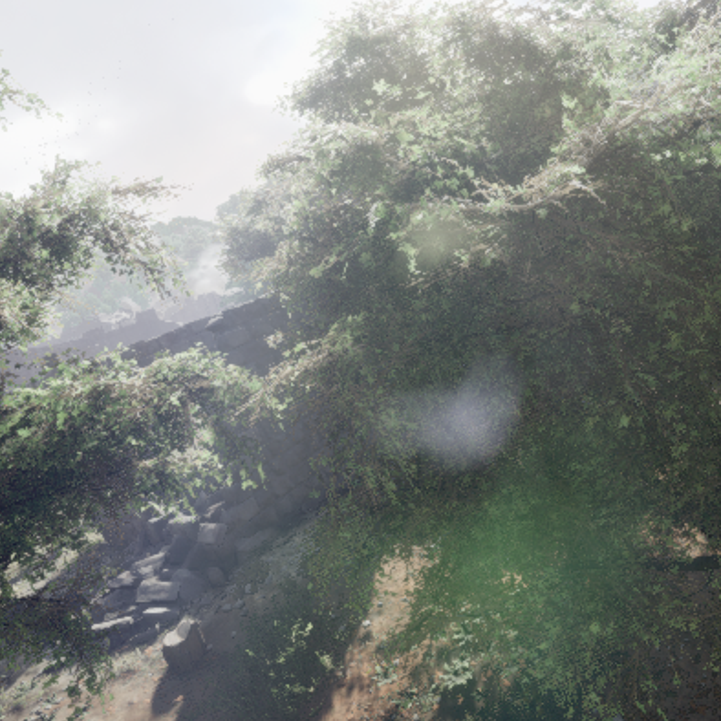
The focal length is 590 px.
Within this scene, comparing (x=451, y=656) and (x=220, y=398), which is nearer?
(x=220, y=398)

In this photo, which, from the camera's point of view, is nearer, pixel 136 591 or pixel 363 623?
pixel 363 623

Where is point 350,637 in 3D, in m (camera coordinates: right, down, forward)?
(-0.06, 4.07, 9.14)

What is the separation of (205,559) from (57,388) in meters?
9.15

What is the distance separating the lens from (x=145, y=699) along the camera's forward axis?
963 centimetres

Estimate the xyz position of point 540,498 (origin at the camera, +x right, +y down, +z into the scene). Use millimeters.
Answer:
(1613, 1206, 5076)

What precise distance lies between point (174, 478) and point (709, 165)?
5.54 meters

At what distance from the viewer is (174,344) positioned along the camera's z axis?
711 inches

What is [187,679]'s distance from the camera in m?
9.75

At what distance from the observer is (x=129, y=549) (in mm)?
14740

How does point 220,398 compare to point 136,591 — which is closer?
point 220,398

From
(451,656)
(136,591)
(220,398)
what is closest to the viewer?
(220,398)

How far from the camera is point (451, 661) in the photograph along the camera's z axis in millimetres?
7987

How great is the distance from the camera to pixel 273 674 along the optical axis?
8512mm

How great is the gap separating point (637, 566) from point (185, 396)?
3707 mm

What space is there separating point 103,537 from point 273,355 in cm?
719

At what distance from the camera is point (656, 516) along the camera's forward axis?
3.78 metres

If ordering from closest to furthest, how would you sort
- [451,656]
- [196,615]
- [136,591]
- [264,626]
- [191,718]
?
[451,656], [191,718], [264,626], [196,615], [136,591]

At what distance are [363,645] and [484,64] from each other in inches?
311

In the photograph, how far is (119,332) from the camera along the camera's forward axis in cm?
5722

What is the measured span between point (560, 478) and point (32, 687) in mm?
9210

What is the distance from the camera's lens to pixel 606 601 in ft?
13.2

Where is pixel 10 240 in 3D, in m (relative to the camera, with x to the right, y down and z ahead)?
(-3.39, -1.22, 6.32)
